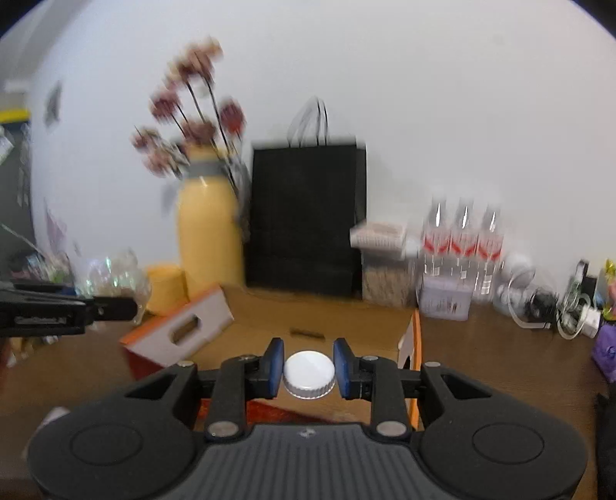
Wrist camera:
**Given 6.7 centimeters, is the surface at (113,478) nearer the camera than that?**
yes

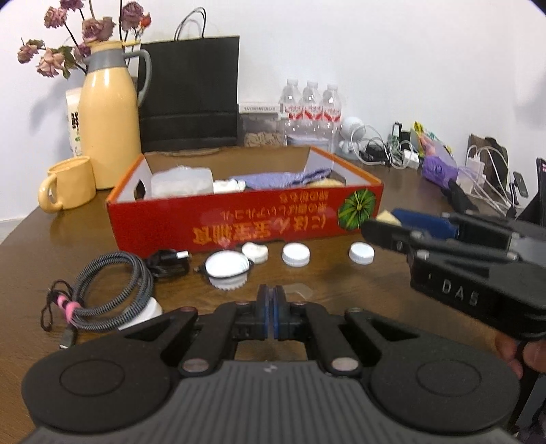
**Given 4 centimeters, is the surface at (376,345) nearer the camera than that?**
no

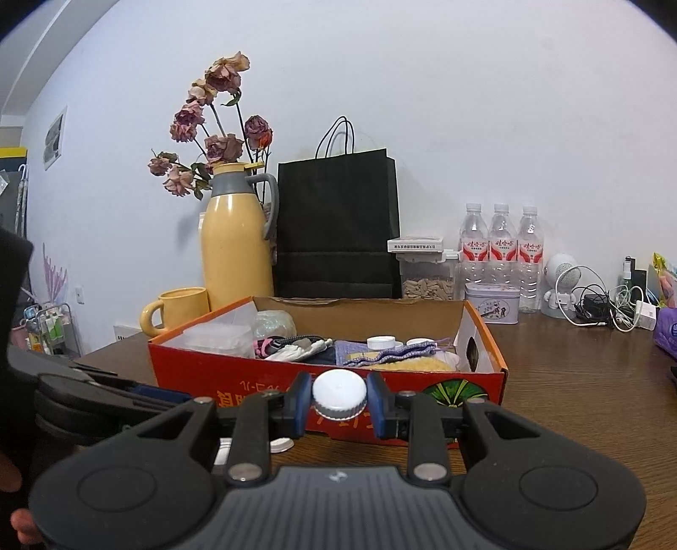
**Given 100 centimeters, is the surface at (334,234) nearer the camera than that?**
yes

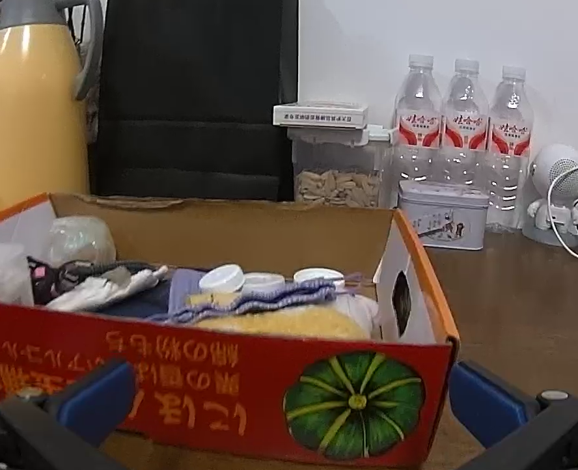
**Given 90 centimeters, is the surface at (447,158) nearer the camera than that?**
yes

